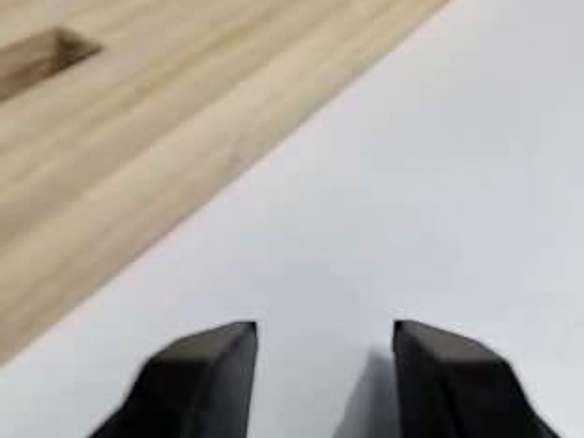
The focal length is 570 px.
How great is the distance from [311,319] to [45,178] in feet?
0.168

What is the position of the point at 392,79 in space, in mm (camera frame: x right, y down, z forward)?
(28, -38, 169)

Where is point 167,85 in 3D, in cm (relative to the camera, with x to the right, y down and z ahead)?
(-2.4, -2.6, 11.9)

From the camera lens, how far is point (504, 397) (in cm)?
6.6

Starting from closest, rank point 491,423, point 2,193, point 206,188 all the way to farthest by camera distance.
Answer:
point 491,423
point 2,193
point 206,188

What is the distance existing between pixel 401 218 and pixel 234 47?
52mm

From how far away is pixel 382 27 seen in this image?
17.4 cm

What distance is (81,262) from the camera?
0.349ft

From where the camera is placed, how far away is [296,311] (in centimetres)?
10.5

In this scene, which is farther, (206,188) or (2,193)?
(206,188)

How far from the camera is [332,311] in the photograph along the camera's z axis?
0.346 ft

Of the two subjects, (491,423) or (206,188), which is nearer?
(491,423)

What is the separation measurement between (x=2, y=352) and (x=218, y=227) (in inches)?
1.87

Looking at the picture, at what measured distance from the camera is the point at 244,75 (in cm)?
13.2

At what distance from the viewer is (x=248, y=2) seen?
0.476ft

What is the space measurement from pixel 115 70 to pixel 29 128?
0.90 inches

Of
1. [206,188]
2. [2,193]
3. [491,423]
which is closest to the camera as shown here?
[491,423]

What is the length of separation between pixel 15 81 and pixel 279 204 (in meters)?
0.060

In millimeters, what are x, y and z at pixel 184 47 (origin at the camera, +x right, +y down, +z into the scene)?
(-23, -35, 129)

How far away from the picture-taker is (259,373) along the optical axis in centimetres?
9.6

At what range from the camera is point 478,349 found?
0.082m

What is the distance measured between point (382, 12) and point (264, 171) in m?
0.066
